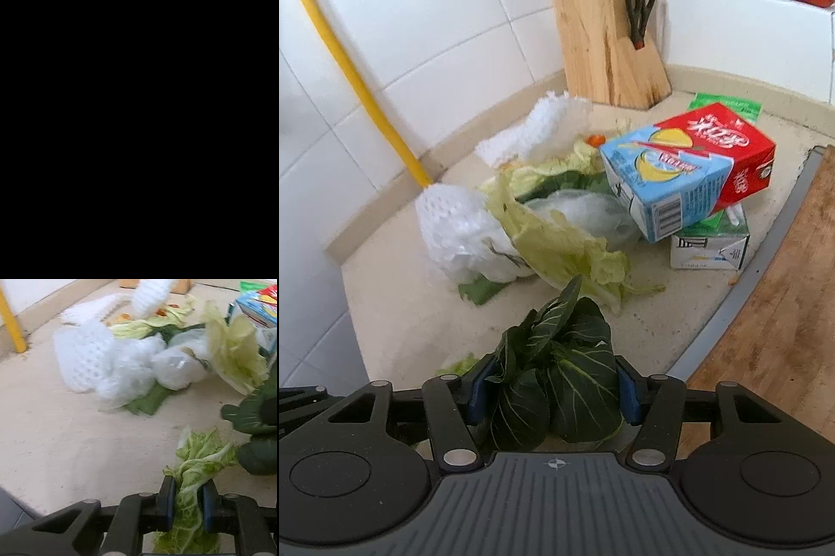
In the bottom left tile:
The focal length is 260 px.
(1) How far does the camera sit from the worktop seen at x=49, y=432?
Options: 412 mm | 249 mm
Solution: 249 mm
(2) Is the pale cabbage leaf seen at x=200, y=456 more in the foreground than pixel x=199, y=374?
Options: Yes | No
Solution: Yes
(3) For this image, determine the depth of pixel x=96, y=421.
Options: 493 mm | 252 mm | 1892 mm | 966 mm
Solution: 252 mm
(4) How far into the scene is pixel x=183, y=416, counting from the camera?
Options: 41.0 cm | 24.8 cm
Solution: 24.8 cm
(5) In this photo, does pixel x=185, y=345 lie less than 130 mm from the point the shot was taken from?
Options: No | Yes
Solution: No
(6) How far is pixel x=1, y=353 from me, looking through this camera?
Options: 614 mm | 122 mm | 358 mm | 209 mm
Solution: 358 mm
